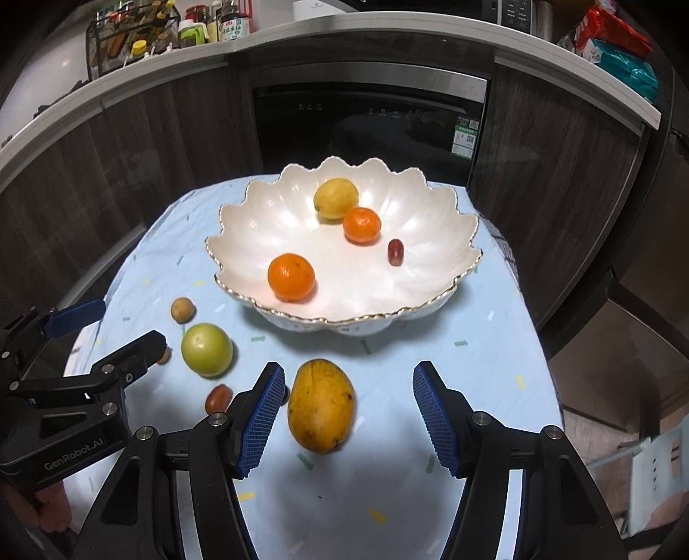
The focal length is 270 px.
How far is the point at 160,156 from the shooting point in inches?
17.34

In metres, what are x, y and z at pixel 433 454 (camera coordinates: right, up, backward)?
(0.065, -0.119, -0.169)

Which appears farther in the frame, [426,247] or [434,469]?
[426,247]

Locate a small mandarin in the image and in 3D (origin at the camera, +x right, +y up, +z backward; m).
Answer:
[362, 225], at (0.016, 0.081, -0.292)

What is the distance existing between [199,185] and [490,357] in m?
0.74

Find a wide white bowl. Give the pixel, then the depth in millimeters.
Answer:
[259,233], 305 millimeters

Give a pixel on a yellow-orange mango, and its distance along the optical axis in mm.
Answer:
(321, 405), 167 mm

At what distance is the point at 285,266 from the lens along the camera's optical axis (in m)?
0.24

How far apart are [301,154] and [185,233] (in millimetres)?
412

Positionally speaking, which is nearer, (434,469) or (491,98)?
(434,469)

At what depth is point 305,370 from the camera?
0.640 ft

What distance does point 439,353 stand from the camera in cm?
22.5

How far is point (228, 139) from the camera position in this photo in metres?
0.59

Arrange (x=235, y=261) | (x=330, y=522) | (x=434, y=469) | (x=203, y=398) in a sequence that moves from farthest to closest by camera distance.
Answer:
(x=235, y=261) → (x=203, y=398) → (x=434, y=469) → (x=330, y=522)

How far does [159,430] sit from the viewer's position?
0.17m

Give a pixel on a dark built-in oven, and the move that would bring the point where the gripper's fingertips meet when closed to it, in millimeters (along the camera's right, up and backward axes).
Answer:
(370, 125), offset (47, 403, -348)

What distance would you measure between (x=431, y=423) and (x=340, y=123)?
0.61 meters

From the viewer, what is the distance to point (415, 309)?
185 mm

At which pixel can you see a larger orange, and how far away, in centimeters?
(291, 276), 23.5 centimeters

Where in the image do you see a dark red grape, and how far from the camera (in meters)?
[395, 252], 0.283 meters

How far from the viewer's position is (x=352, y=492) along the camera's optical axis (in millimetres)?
153

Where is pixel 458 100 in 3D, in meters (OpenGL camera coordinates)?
(0.199, 0.358, -0.351)

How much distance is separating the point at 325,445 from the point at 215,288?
213mm
